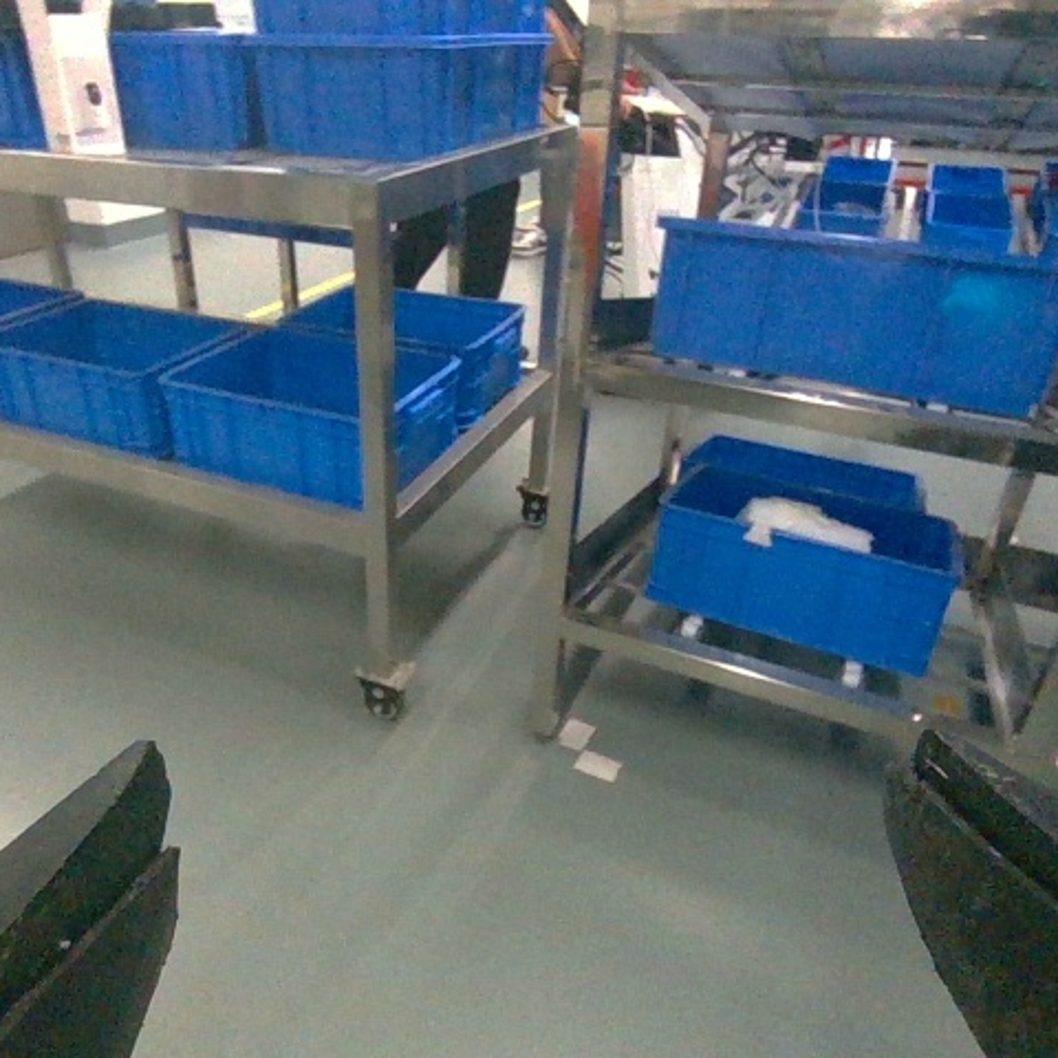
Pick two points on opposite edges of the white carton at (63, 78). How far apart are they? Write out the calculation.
True size ≈ 12.0 cm
Endpoints: (34, 81), (113, 74)
Size in the image = √((113 - 34)² + (81 - 74)²) = 79 px
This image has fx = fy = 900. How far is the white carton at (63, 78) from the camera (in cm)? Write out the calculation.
Depth = focal length · true size / size in the image = 900 · 12.0 / 79 = 136.7 cm
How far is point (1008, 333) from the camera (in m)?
1.01
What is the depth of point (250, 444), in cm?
149.4
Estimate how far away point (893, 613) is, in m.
1.27
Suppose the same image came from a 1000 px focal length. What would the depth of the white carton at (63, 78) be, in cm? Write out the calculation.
Depth = focal length · true size / size in the image = 1000 · 12.0 / 79 = 151.9 cm
